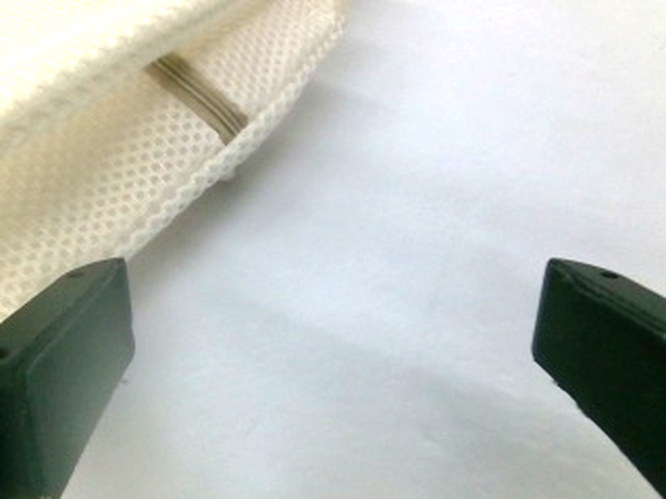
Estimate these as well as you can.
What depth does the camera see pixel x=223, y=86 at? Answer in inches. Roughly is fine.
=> 5
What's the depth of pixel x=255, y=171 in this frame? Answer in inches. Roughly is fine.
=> 7
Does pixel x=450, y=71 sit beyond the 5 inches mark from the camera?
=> yep
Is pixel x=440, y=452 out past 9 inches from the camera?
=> nope
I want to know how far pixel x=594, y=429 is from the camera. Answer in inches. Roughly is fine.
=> 5
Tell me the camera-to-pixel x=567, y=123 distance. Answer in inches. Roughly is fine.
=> 8
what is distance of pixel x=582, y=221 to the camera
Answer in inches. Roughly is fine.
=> 7
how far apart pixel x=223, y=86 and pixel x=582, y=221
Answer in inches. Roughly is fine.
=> 5
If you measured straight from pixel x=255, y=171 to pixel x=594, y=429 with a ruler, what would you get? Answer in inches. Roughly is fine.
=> 6
